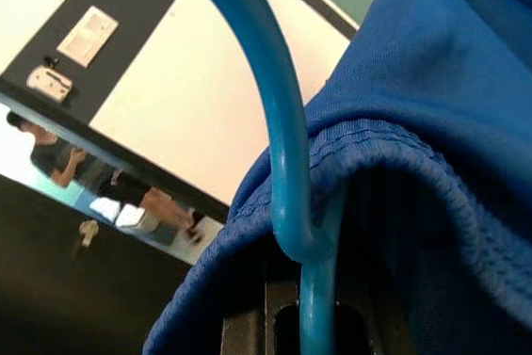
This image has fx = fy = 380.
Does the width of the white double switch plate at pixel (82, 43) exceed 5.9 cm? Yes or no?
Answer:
Yes
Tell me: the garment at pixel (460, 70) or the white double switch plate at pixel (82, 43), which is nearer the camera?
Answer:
garment
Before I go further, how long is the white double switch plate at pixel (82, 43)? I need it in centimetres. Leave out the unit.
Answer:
15
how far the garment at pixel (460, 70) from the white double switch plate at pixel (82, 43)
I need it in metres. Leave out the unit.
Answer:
1.03
